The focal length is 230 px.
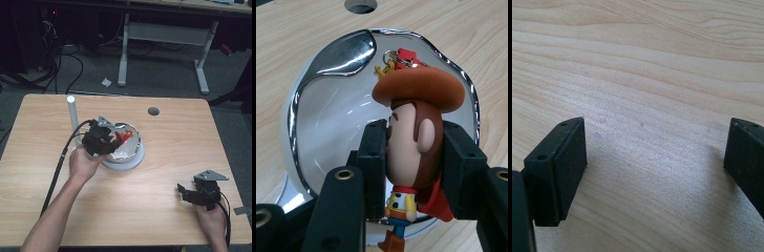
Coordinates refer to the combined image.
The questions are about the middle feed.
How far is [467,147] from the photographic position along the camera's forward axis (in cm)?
7.8

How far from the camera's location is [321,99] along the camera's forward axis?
0.146 m

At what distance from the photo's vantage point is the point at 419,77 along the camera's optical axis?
0.084 metres

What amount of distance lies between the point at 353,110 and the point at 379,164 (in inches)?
4.94

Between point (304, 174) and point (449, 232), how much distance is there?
140 mm

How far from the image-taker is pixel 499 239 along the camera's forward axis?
60 millimetres

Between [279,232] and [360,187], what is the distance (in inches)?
0.88

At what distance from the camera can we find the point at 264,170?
0.695 ft

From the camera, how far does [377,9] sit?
1.104ft

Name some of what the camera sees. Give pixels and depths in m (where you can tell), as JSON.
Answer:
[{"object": "shiny silver bowl", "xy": [325, 105]}, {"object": "cowboy figure keychain", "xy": [413, 137], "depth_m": 0.087}]

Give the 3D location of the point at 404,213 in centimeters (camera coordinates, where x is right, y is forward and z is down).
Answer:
(0.8, 8.1, 3.1)

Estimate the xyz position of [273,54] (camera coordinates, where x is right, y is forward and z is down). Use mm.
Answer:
(-134, 284, -88)

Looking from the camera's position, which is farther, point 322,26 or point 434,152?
point 322,26

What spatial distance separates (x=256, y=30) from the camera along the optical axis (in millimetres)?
305

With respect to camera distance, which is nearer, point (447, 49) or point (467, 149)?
point (467, 149)

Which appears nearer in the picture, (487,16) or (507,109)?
(507,109)

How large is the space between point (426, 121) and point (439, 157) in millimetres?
16

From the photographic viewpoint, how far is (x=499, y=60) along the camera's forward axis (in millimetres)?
294
